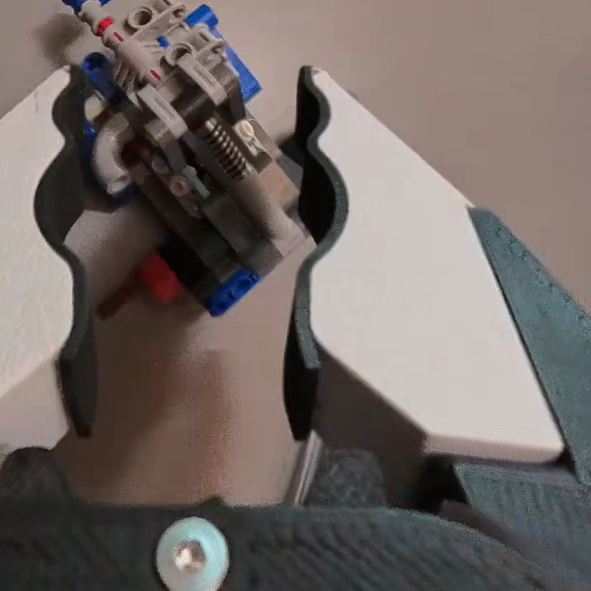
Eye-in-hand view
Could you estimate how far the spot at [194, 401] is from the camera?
about 198 millimeters
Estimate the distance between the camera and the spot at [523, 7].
about 239 millimeters
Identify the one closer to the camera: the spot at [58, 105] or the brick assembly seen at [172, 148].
the spot at [58, 105]
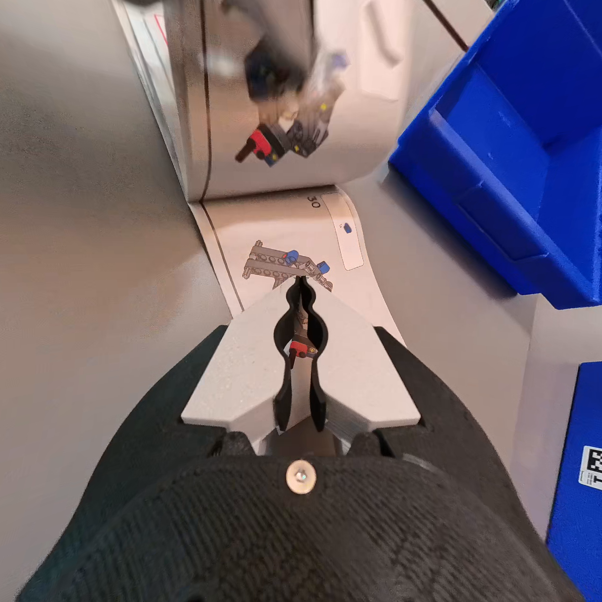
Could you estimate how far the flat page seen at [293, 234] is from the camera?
about 163 millimeters
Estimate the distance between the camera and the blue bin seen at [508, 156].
about 300 millimeters
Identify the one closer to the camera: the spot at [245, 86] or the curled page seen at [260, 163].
the spot at [245, 86]
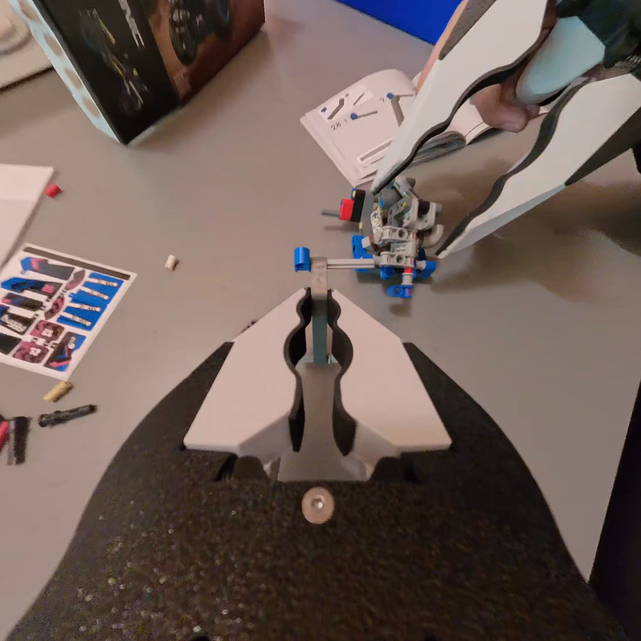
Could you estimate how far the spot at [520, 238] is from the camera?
about 231 millimeters
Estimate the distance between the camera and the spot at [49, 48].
about 179 millimeters
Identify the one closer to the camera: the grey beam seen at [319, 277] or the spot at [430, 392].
the spot at [430, 392]
